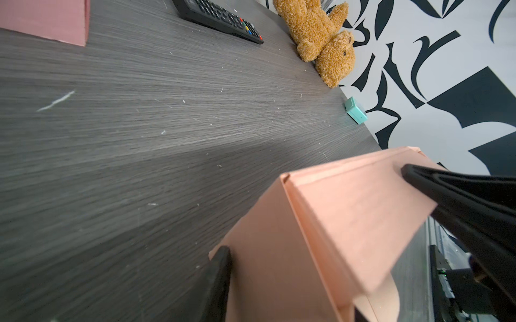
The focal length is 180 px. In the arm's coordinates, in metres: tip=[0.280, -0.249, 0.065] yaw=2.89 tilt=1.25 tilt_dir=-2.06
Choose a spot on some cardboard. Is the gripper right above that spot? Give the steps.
Cardboard: at (318, 243)
Spot straight below the gripper: (262, 257)
Offset right in the image ≈ -0.012 m, after correcting for the viewing angle (in raw pixels, the point is right of the landing spot)
Offset up in the image ≈ -0.006 m, after correcting for the viewing angle (in raw pixels, the point is above the landing spot)
Image right, in the arm's axes = (cos(yaw), sin(yaw)) = (cos(2.89), sin(2.89)) = (-0.969, 0.249)
Image up, in the arm's axes = (-sin(yaw), cos(yaw)) = (-0.249, -0.969)
Move = offset right × image right + offset up × image up = -0.012 × (-0.969, 0.249) + (-0.006) × (-0.249, -0.969) = (0.013, 0.003) m
Goal = tip + move = (0.280, -0.249) + (0.013, 0.003) = (0.293, -0.246) m
Length of the move = √(0.013² + 0.003²) = 0.013 m
Lined up (within 0.02 m)? 0.013 < 0.02, so yes
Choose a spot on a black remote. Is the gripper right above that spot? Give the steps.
Black remote: at (207, 14)
Spot straight below the gripper: (262, 257)
Offset right in the image ≈ -0.081 m
Offset up in the image ≈ 0.275 m
Image right, in the arm's axes = (cos(yaw), sin(yaw)) = (cos(2.89), sin(2.89)) = (-0.969, 0.249)
Image up, in the arm's axes = (-sin(yaw), cos(yaw)) = (-0.249, -0.969)
Move = offset right × image right + offset up × image up = -0.081 × (-0.969, 0.249) + 0.275 × (-0.249, -0.969) = (0.010, -0.287) m
Goal = tip + move = (0.280, -0.249) + (0.010, -0.287) = (0.290, -0.536) m
Length of the move = √(0.010² + (-0.287)²) = 0.287 m
Lined up (within 0.02 m)? 0.287 ≥ 0.02, so no
